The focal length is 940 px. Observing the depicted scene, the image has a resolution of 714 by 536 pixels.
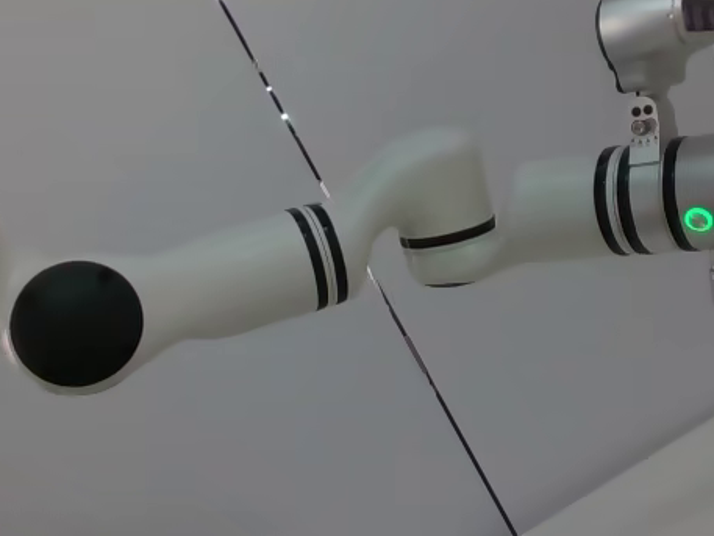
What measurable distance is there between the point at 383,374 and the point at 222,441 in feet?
0.519

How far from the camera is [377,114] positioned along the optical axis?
0.888 meters

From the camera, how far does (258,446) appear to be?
88.1 cm

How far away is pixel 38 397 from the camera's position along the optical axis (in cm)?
87.0

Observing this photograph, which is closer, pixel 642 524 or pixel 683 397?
pixel 642 524

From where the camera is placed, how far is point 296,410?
34.78 inches

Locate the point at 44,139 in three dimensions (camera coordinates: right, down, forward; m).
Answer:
(-0.277, -0.114, 0.859)

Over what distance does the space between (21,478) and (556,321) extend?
0.506 m

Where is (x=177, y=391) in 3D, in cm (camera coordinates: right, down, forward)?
(-16.2, 11.2, 87.6)

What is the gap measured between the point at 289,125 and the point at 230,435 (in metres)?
0.290

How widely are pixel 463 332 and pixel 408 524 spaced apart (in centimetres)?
18.4

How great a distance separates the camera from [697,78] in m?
0.906

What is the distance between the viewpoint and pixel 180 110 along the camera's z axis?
2.850ft

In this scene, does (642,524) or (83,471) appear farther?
(83,471)

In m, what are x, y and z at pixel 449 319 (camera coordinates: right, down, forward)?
(0.088, 0.049, 0.896)

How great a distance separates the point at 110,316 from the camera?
468 millimetres

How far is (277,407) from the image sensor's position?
2.894 ft

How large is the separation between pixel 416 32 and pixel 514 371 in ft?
1.103

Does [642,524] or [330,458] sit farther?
[330,458]

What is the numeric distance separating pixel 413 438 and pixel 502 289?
16.3 cm

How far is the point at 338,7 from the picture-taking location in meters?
0.884
